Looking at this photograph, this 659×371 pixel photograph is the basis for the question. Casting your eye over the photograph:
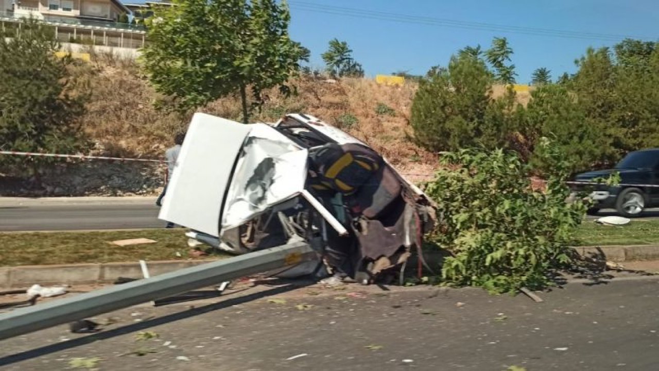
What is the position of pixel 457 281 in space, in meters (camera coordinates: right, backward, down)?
(1.55, -7.16, 1.16)

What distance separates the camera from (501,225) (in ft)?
24.2

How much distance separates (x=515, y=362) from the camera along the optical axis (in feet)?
15.0

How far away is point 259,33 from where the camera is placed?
14039 millimetres

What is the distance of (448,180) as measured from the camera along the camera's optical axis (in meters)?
7.82

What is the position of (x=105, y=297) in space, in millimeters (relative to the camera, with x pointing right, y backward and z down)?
(-1890, -5031, 942)

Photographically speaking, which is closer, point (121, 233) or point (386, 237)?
point (386, 237)

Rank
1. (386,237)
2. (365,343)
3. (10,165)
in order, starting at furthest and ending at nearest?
(10,165) → (386,237) → (365,343)

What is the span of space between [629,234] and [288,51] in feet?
27.5

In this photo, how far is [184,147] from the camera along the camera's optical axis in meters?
7.13

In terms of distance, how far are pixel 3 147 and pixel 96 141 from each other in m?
5.35

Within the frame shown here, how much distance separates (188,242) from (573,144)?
75.0 feet

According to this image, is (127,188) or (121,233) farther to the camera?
(127,188)

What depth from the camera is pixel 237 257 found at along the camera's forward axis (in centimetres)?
617

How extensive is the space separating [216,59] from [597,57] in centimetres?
2222

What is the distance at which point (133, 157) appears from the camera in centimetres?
2622

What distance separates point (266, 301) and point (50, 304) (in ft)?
7.09

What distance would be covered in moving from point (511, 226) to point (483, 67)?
23.0m

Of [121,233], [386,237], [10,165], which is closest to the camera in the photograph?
[386,237]

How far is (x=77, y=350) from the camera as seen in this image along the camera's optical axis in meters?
4.63

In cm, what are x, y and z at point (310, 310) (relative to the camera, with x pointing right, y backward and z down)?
(-19, -594, 125)

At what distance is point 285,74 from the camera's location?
14508 mm

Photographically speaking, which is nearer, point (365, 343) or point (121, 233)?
point (365, 343)
